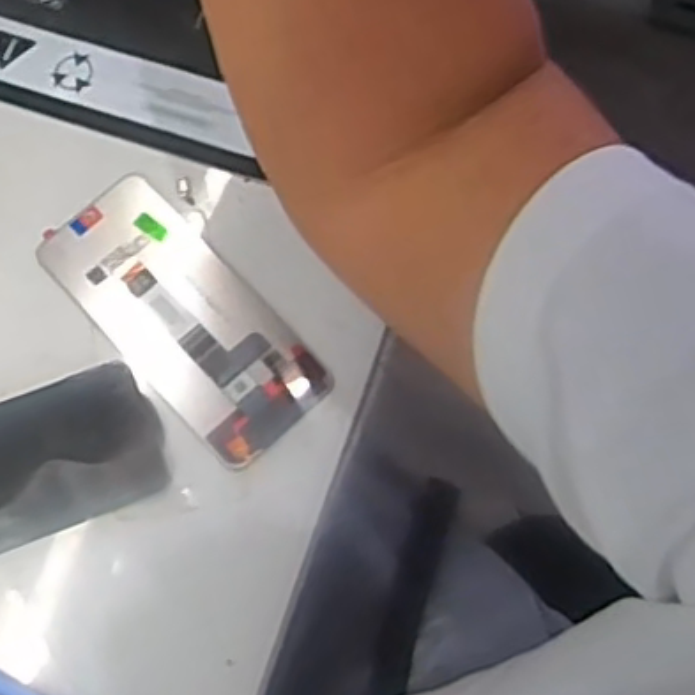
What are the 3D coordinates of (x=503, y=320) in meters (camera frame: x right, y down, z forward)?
(0.044, -0.008, 0.288)

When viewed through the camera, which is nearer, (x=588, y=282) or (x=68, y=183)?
(x=588, y=282)

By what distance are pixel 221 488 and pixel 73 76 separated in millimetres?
247

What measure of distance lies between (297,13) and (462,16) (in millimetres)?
47

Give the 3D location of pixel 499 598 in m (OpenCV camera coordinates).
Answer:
(0.091, 0.152, 0.604)

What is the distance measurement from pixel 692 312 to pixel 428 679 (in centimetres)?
38.5

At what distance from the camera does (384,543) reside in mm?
657

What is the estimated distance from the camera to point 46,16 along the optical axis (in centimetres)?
55.4

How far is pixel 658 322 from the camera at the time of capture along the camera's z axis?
10.21 inches

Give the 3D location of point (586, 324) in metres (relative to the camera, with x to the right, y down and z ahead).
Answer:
(0.062, -0.006, 0.268)

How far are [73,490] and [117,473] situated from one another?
0.024 m

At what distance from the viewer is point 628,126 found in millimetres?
1555

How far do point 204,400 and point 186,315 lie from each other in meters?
0.046

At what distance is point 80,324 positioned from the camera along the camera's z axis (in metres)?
0.504

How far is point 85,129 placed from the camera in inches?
20.94

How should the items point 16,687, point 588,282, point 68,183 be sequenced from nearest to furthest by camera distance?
point 588,282, point 16,687, point 68,183

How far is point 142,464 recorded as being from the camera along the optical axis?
0.483 meters

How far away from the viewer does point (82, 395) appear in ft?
1.612

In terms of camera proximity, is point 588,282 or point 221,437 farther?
point 221,437

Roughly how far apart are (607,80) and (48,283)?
120.5 cm

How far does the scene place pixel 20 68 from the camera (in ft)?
1.775

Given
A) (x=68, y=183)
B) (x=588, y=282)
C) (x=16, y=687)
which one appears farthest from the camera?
(x=68, y=183)
